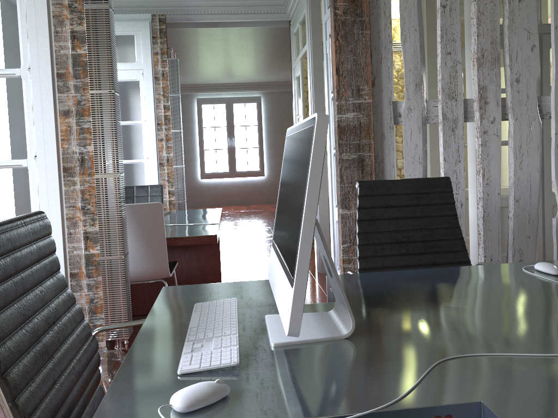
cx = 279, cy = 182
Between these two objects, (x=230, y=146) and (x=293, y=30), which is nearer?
(x=293, y=30)

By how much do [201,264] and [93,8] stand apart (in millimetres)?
1951

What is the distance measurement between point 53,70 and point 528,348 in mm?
2236

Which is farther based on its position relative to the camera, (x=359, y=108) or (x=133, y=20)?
(x=133, y=20)

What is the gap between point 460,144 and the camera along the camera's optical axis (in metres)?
2.44

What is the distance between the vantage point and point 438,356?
3.12 ft

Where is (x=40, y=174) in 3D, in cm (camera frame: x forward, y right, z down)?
(230, -114, -4)

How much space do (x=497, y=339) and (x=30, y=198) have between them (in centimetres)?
213

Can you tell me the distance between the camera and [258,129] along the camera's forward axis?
39.1 feet

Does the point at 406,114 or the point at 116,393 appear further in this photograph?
the point at 406,114

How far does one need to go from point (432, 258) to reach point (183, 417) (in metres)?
1.49

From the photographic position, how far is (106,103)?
7.48ft

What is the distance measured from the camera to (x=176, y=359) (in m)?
0.99

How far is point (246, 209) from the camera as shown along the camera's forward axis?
1093cm

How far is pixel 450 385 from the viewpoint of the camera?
32.7 inches

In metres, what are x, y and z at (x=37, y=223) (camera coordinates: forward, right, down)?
(1.23, -0.62, 0.11)

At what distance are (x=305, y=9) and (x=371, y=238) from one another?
3214 mm

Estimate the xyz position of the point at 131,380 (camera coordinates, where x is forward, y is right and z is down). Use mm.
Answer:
(905, -277, 372)

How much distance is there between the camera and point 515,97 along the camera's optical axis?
2.45 meters

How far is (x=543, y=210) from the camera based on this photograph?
414 centimetres

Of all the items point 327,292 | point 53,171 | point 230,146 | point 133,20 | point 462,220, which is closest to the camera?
point 327,292

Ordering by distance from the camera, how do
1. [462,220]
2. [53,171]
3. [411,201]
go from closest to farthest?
[411,201] < [53,171] < [462,220]

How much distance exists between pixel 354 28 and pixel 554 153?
1.23 meters
